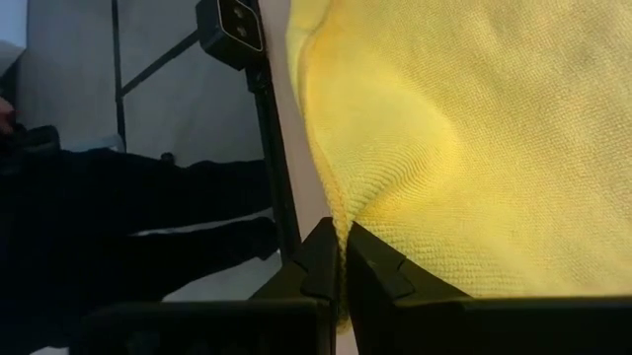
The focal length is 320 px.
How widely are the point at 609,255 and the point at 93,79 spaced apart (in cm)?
284.8

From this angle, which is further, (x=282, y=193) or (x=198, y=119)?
(x=198, y=119)

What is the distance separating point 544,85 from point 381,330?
160mm

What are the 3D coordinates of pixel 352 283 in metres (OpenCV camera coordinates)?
(0.010, 0.030, 0.089)

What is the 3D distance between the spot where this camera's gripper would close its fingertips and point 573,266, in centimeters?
11.4

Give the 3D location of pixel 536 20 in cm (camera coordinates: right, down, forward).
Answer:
(11.6, -8.2, 16.6)

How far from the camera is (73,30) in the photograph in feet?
8.491

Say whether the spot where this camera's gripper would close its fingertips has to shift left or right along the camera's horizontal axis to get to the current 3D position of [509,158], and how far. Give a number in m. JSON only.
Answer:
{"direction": "right", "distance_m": 0.091}

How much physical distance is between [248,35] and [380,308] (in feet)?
0.815

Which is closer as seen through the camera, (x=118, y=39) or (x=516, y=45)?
(x=516, y=45)

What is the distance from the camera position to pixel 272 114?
27.0 cm

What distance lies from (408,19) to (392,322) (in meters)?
0.189

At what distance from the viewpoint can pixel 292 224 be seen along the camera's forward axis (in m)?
0.245

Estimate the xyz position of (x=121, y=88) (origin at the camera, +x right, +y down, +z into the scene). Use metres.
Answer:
(-1.235, -0.567, 2.046)

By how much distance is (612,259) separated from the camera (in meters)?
0.140

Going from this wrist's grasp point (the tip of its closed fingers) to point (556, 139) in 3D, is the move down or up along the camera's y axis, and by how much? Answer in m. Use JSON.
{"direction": "up", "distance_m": 0.037}

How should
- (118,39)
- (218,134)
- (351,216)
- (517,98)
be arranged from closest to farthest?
(351,216)
(517,98)
(218,134)
(118,39)

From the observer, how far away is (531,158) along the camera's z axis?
6.39 inches

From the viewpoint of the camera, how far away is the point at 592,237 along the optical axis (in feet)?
0.473

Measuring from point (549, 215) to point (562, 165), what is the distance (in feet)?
0.084

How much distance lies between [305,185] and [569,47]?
173mm

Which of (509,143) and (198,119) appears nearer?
(509,143)

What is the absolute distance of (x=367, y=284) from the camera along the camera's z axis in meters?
0.075

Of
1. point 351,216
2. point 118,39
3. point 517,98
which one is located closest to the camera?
point 351,216

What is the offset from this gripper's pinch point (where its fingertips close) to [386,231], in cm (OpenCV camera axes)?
(1.7, 0.2, 1.4)

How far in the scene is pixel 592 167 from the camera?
0.149 metres

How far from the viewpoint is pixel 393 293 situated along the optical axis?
61 millimetres
